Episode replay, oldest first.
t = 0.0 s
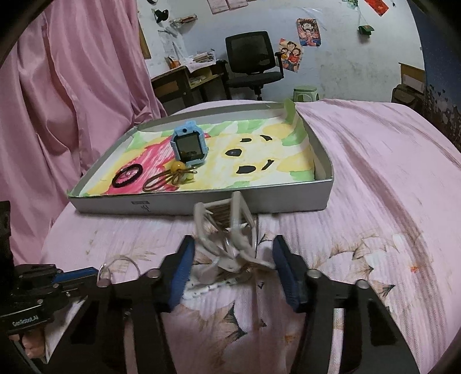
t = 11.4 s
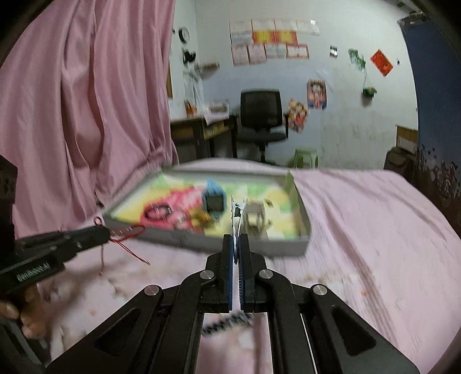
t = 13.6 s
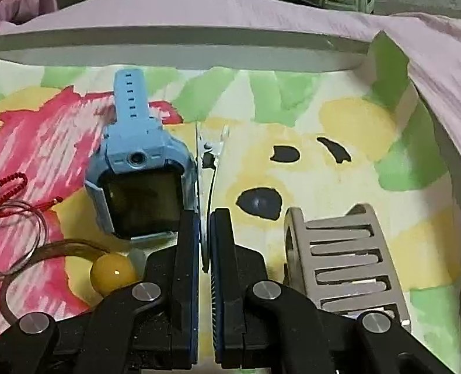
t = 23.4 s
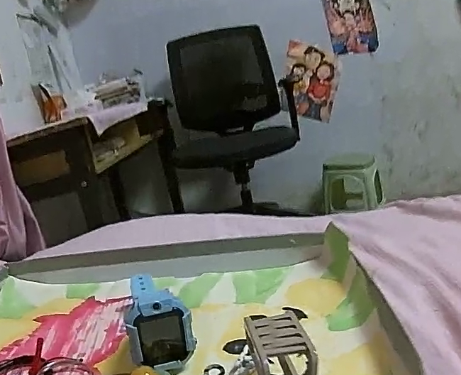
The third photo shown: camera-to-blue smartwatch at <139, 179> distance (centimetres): 12.6
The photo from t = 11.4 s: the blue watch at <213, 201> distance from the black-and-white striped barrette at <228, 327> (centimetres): 19.6
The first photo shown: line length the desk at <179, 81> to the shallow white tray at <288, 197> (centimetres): 98.4
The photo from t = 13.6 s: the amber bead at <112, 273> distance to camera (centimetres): 12.3
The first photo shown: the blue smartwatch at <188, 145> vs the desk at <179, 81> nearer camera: blue smartwatch
